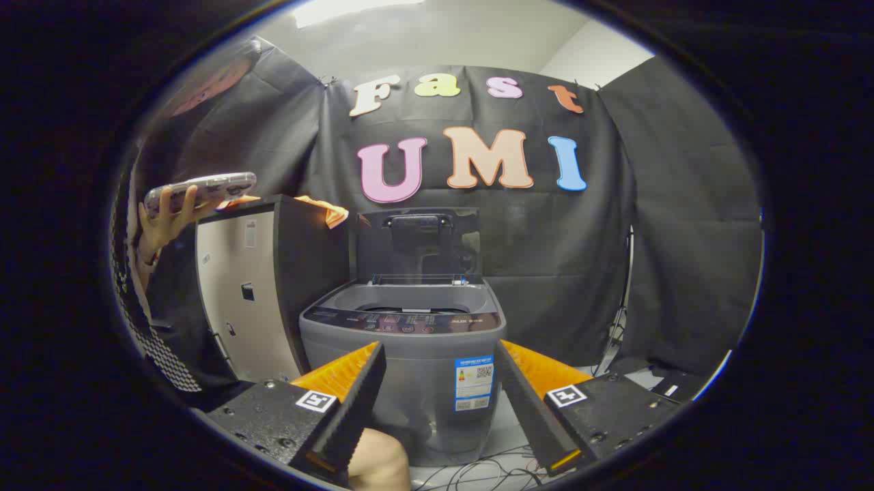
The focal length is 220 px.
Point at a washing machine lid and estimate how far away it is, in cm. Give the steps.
Position in the image: (417, 243)
Endpoints: (356, 247), (479, 243)
Size in the image = √((479 − 356)² + (247 − 243)²) = 123 px
Real size ≈ 38.5 cm
Depth = focal length × real size / size in the image = 220 × 38.5 / 123 = 68.9 cm
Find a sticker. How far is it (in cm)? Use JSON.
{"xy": [474, 369], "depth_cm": 29.6}
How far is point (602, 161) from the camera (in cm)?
71.4
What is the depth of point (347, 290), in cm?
53.9
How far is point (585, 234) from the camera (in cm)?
75.7
